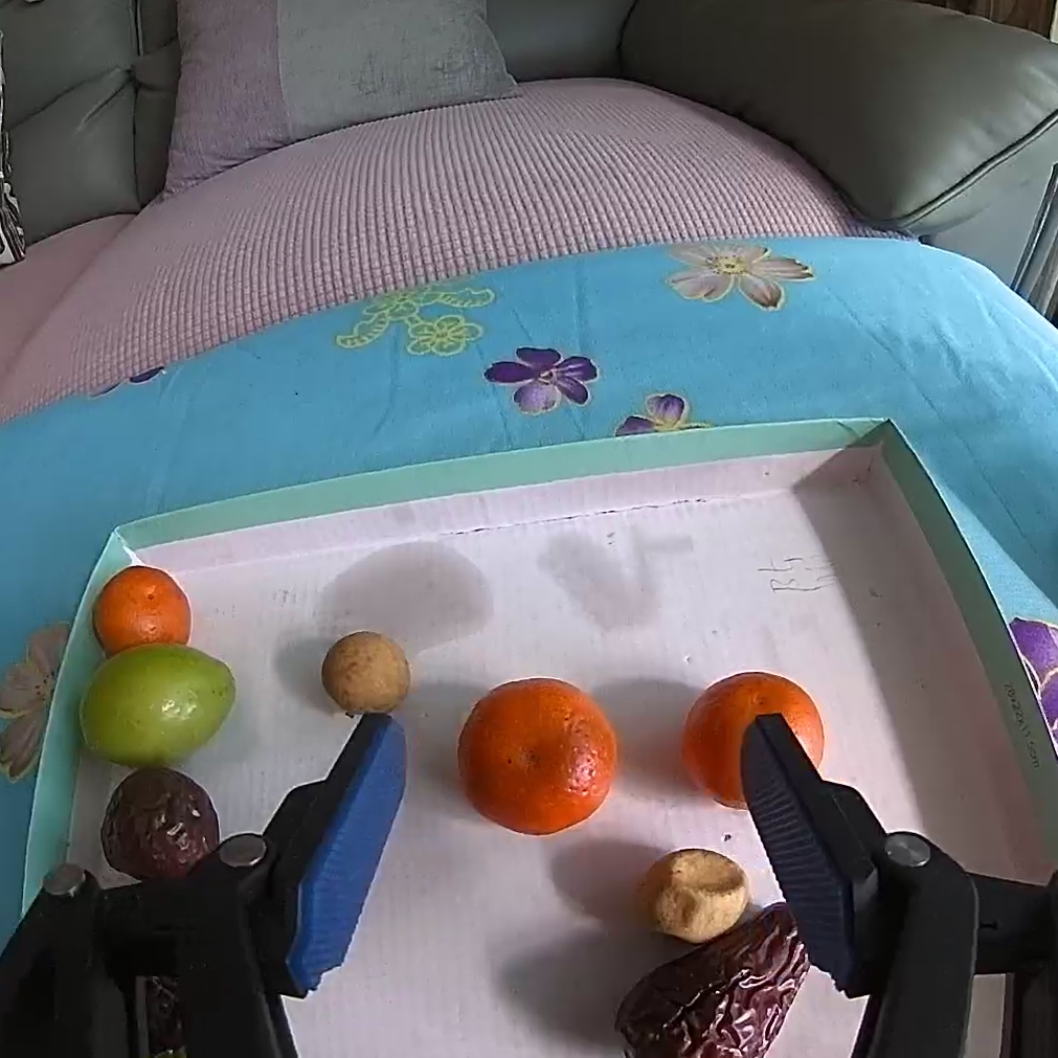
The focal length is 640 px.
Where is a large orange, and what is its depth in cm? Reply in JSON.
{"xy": [537, 753], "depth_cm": 14.2}
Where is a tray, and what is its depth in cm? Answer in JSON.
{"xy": [921, 608], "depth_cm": 19.0}
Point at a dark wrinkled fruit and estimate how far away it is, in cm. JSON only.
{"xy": [157, 825], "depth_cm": 13.7}
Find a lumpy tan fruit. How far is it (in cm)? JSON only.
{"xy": [693, 895], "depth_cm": 12.8}
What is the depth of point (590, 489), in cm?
21.6
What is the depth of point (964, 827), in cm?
14.8
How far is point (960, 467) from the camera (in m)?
0.228
